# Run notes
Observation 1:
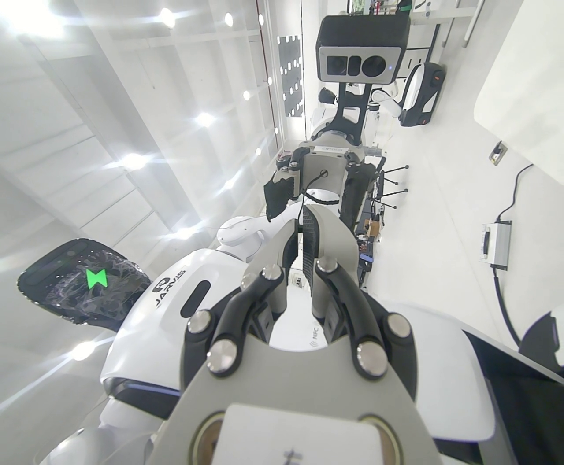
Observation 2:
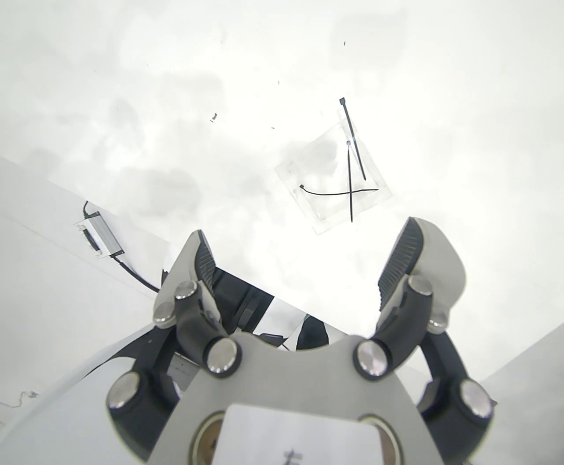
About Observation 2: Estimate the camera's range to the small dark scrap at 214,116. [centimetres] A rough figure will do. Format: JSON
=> {"value_cm": 25}
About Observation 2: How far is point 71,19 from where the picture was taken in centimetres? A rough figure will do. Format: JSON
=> {"value_cm": 24}
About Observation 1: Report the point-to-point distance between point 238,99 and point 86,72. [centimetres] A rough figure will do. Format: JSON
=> {"value_cm": 340}
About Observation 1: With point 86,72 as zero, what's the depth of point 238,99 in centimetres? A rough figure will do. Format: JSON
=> {"value_cm": 274}
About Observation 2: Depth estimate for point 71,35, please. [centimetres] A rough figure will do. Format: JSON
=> {"value_cm": 25}
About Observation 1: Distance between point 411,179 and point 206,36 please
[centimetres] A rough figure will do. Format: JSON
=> {"value_cm": 577}
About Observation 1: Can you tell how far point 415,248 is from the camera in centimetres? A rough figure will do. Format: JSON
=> {"value_cm": 248}
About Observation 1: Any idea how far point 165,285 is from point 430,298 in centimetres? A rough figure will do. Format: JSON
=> {"value_cm": 233}
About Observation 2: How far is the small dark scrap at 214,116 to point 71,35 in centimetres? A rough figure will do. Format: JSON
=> {"value_cm": 21}
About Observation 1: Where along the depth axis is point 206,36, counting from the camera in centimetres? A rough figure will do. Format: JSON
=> {"value_cm": 475}
